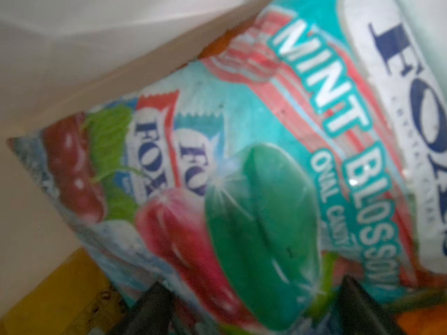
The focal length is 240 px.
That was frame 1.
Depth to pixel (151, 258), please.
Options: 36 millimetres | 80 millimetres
80 millimetres
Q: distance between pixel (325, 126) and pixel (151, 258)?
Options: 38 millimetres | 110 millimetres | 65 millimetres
65 millimetres
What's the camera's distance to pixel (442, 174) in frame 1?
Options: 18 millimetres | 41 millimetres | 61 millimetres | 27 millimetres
61 millimetres
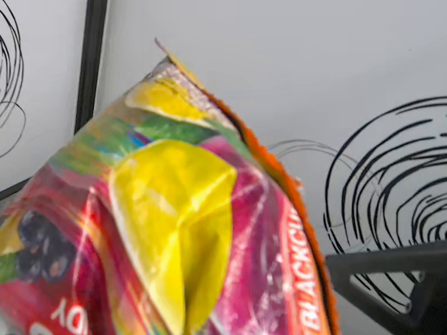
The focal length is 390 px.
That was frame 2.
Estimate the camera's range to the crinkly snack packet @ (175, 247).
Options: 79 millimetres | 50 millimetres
79 millimetres
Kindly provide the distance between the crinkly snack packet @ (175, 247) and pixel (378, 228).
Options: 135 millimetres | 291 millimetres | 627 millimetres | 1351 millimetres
627 millimetres
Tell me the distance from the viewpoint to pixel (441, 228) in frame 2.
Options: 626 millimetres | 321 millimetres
626 millimetres
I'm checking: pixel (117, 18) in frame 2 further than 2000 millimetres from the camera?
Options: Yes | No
No
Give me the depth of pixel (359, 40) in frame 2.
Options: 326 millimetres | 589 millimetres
589 millimetres
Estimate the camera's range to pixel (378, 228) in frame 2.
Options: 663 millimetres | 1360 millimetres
663 millimetres
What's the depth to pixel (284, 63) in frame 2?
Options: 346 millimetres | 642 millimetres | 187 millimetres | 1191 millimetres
642 millimetres
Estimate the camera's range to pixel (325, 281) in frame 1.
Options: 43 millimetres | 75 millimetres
75 millimetres
